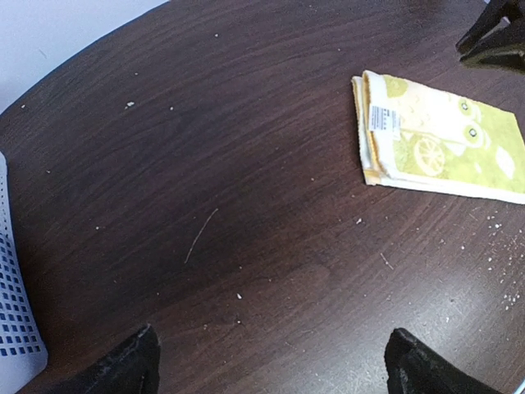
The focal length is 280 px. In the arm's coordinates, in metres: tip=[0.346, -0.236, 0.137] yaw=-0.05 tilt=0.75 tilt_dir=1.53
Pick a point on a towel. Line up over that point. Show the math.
Towel: at (429, 139)
Where the gripper would land: (273, 319)
Gap right in the image ≈ 0.160 m
Gap up in the image ≈ 0.163 m
Image right, in the arm's axes = (cos(yaw), sin(yaw)) = (cos(-0.05), sin(-0.05)) = (0.999, -0.050)
Image up, in the arm's axes = (-sin(yaw), cos(yaw)) = (0.050, 0.999)
Move = gap right × image right + gap up × image up = 0.160 × (0.999, -0.050) + 0.163 × (0.050, 0.999) = (0.168, 0.155) m
Target = tip + move = (0.346, -0.236) + (0.168, 0.155) = (0.514, -0.081) m
Distance to move = √(0.168² + 0.155²) = 0.229 m
Lined up to begin with (within 0.02 m)? 0.229 ≥ 0.02, so no
